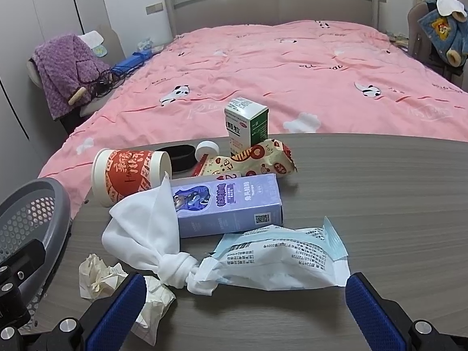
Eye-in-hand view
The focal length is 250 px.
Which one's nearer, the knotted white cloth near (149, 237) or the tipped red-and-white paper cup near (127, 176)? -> That would be the knotted white cloth.
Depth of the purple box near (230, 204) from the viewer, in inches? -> Somewhere near 8.8 in.
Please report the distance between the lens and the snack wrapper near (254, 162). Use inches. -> 10.3 in.
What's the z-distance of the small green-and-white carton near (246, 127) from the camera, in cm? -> 24.3 cm.
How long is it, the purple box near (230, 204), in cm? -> I'd put the purple box near (230, 204) at 9.7 cm.
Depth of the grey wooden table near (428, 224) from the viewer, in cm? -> 21.4 cm, roughly.
